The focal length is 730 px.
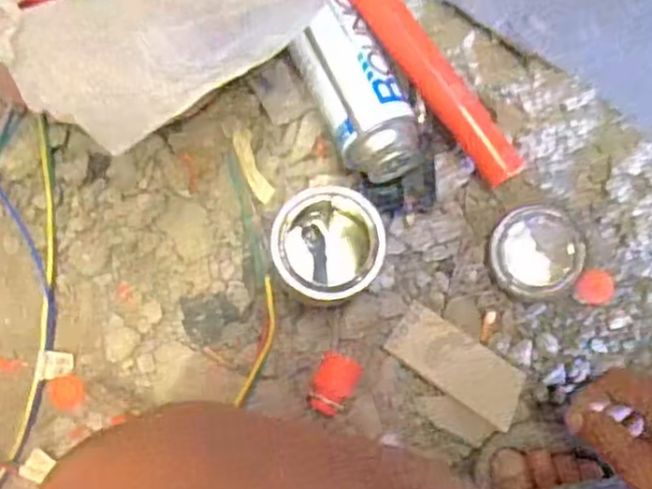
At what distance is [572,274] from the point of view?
60.2 centimetres

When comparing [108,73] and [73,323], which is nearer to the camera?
[108,73]

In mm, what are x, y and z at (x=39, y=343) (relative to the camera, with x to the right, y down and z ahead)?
(-247, 86, 632)

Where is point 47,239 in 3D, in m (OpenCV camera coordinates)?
(-0.244, -0.004, 0.639)

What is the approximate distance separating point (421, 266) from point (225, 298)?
171 millimetres

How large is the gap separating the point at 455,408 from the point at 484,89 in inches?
10.36

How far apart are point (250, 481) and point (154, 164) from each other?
0.456 meters

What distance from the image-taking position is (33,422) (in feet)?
2.031

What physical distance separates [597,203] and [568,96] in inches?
3.49

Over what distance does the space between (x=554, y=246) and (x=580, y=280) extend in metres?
0.036

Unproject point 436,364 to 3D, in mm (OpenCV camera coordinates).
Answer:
(92, 100, 607)

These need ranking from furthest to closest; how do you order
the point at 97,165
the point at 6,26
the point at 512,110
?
1. the point at 97,165
2. the point at 512,110
3. the point at 6,26

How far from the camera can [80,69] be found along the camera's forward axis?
14.62 inches

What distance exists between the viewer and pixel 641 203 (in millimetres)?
559

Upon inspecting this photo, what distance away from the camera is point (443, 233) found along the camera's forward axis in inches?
24.90

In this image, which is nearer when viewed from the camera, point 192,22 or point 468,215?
point 192,22

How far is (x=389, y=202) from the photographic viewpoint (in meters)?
0.637

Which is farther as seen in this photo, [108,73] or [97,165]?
[97,165]

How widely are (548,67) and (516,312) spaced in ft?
0.661

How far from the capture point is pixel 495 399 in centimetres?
59.0

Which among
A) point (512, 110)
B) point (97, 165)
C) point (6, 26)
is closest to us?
point (6, 26)

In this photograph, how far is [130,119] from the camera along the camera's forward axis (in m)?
0.369

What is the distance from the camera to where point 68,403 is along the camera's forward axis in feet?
2.035
